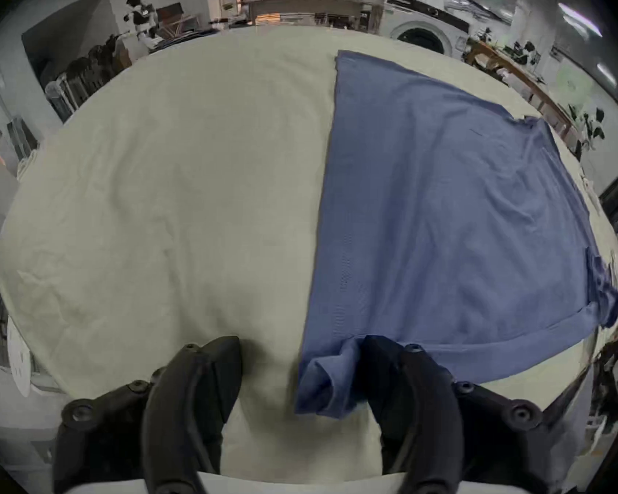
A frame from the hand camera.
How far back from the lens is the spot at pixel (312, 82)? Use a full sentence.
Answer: Seen from the camera, the spot at pixel (312, 82) lies at a depth of 21.7 centimetres.
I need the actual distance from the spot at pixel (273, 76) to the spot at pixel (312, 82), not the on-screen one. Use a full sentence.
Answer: As the crow flies, the spot at pixel (273, 76) to the spot at pixel (312, 82) is 5.7 centimetres.
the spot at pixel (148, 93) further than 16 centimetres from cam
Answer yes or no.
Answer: yes
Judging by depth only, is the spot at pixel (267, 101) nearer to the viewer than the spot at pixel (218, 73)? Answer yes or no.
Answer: yes
